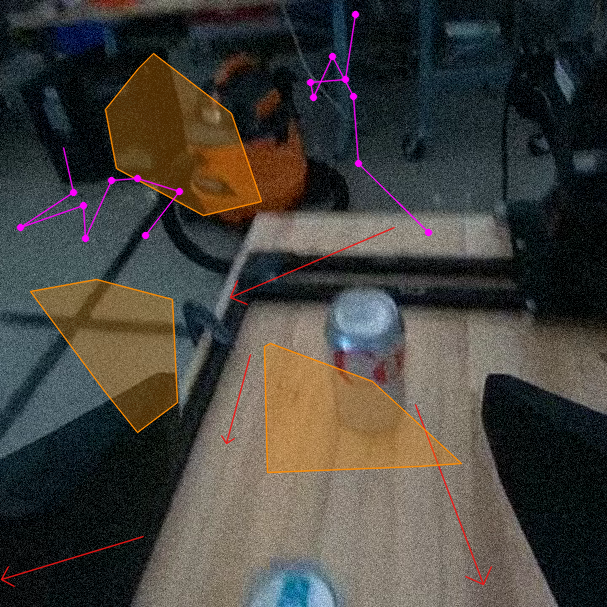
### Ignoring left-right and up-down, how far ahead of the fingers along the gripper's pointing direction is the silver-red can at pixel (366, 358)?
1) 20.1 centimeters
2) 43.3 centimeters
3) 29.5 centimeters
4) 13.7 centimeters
3)

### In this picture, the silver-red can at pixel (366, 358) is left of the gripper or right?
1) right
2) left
1)

